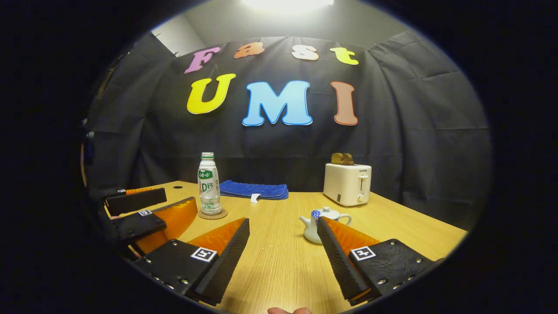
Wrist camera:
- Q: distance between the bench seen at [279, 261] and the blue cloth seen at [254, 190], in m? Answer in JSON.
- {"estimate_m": 0.439}
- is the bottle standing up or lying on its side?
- standing upright
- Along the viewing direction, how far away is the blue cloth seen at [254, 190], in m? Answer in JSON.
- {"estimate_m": 0.605}
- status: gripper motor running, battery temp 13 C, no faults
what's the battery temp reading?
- 13 C
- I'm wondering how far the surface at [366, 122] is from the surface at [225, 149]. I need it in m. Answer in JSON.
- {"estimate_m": 0.819}
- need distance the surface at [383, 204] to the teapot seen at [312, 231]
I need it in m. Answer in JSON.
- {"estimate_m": 0.361}
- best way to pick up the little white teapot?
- gently, by its handle
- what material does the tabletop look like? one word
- wood
